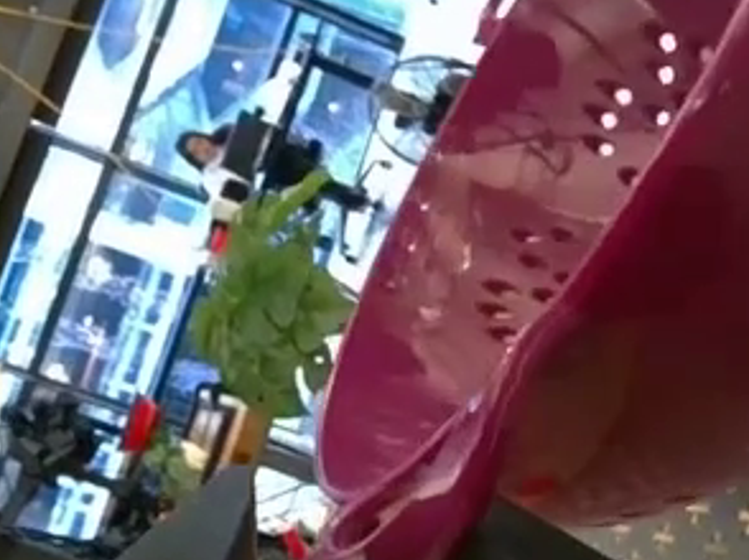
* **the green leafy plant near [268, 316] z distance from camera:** 0.624 metres
